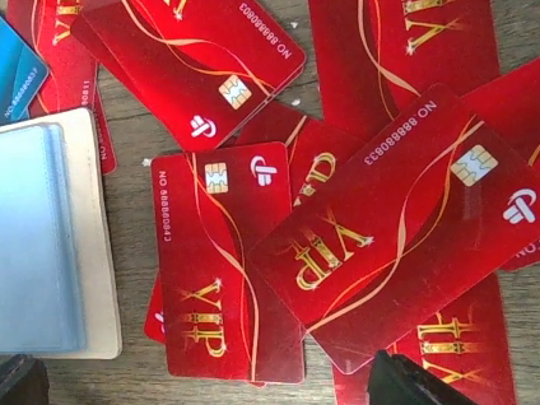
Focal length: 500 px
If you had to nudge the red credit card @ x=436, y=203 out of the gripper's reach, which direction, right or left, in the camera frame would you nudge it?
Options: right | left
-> right
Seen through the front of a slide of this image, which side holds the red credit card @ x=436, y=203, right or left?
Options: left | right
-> right
